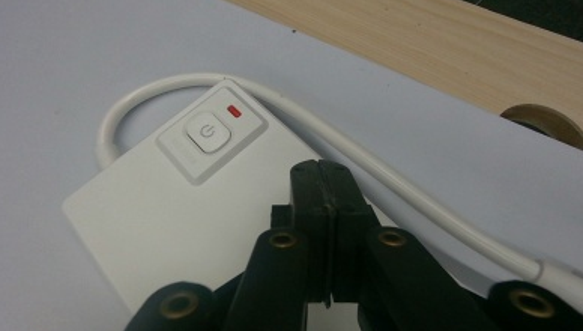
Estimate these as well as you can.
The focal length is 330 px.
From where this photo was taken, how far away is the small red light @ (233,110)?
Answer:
approx. 0.134 m
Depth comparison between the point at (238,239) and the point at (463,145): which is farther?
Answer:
the point at (463,145)
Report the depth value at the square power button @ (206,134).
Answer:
approx. 0.129 m
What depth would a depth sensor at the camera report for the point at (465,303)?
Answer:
approx. 0.054 m
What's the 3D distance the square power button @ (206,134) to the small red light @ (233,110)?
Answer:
approx. 0.015 m
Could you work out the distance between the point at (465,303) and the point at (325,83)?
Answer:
approx. 0.134 m
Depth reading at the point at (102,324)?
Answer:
approx. 0.126 m
